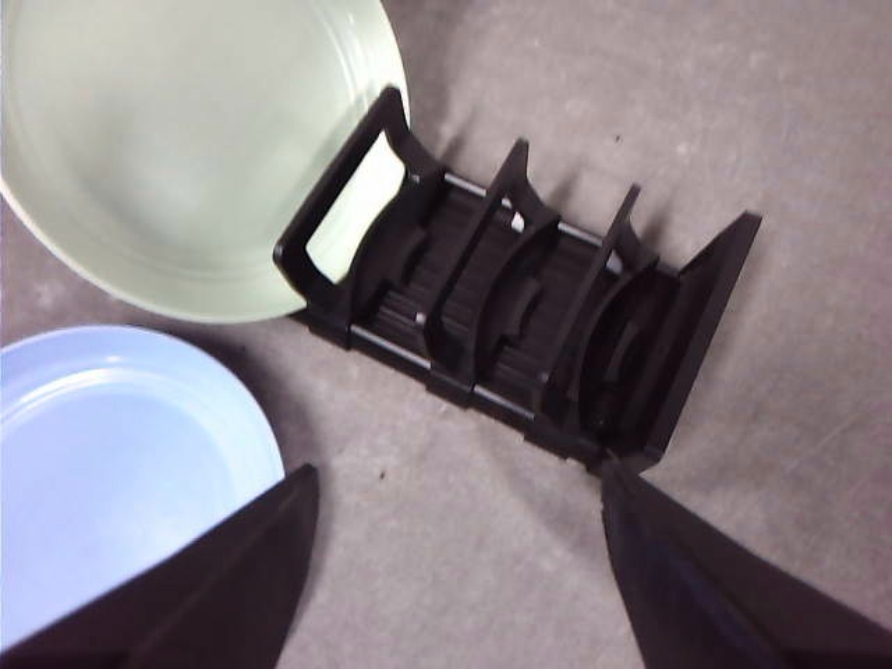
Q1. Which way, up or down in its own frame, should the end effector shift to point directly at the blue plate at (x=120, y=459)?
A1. down

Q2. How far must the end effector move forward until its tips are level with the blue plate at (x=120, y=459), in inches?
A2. approx. 6.4 inches

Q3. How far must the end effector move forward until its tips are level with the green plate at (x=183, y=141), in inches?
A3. approx. 7.6 inches

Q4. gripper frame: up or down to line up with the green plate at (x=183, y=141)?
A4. up

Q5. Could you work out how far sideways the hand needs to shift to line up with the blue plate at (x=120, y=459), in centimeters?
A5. left by 16.6 centimeters

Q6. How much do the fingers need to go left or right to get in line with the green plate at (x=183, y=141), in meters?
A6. left by 0.124 meters

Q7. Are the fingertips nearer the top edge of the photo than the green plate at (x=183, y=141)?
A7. no

